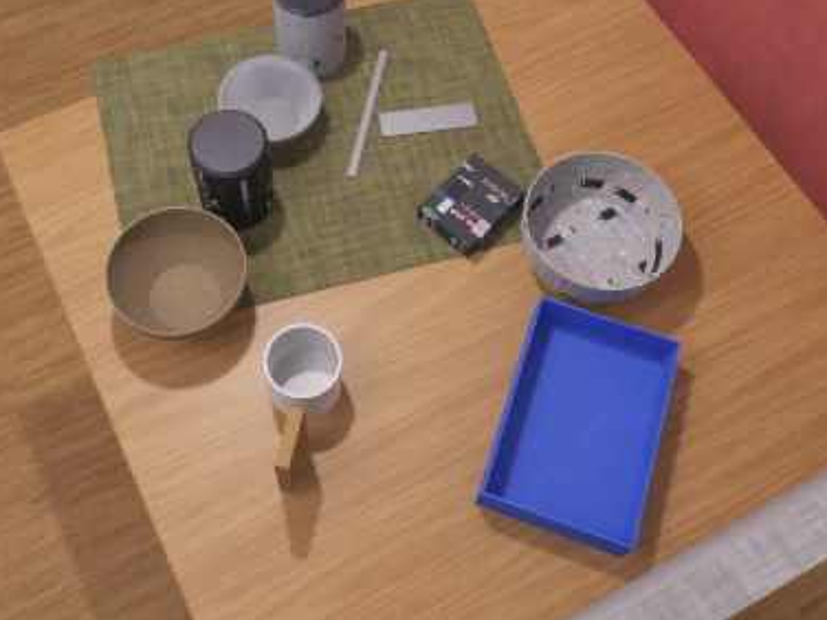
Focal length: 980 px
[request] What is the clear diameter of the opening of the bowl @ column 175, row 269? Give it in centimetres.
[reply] 12.4
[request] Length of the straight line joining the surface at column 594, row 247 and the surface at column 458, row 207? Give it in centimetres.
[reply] 14.0
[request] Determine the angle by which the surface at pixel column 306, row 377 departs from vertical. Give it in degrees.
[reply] 90
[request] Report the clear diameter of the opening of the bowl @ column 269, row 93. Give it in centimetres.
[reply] 9.6
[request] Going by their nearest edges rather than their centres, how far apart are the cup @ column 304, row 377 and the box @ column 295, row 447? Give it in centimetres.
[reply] 1.7
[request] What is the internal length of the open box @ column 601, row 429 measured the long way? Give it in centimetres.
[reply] 18.8
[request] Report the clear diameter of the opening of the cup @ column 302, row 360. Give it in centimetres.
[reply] 6.2
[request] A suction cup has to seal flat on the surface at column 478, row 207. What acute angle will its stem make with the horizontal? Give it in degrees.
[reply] 90
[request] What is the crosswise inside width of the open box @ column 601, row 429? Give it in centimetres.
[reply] 12.6
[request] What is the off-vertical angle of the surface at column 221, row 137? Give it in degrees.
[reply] 90
